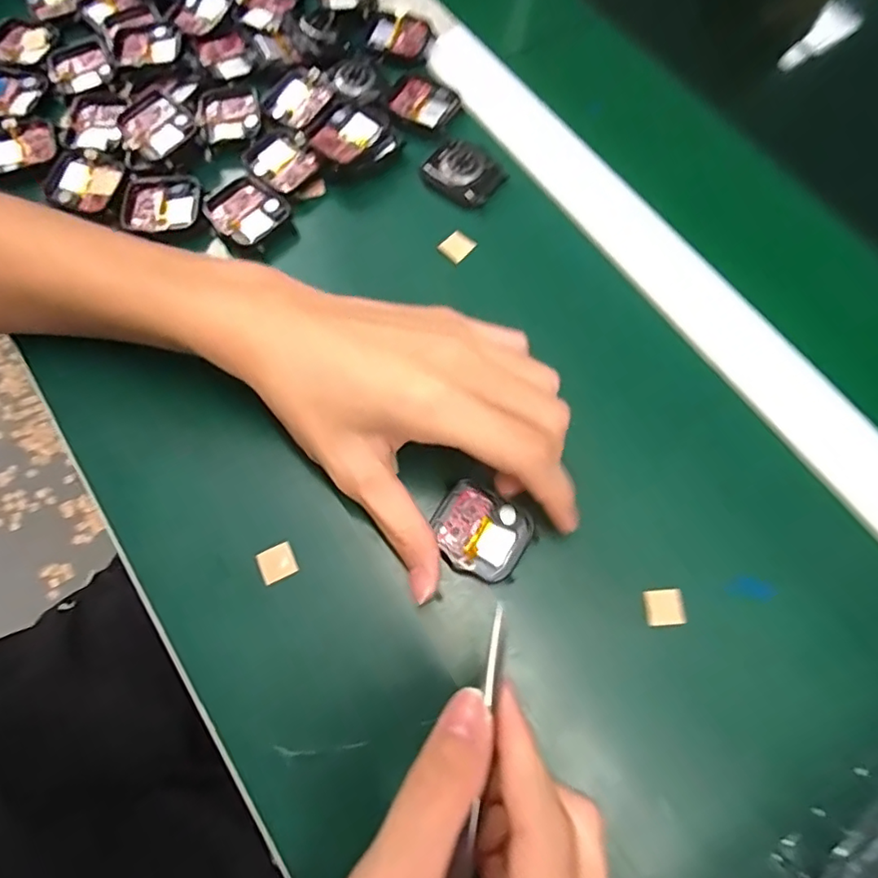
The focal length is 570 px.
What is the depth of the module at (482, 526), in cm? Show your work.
Edge pixels: (433, 513), (521, 558)
Physical size ≈ 4.6 cm
Size in the image = sqrt((521 - 433)^2 + (558 - 513)^2) = 99 px
Depth = focal length * physical size / size in the image = 570 * 4.6 / 99 = 26.5 cm
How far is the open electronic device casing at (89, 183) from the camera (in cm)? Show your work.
Edge pixels: (52, 166), (114, 198)
Physical size ≈ 4.0 cm
Size in the image = sqrt((114 - 52)^2 + (198 - 166)^2) = 70 px
Depth = focal length * physical size / size in the image = 570 * 4.0 / 70 = 32.6 cm
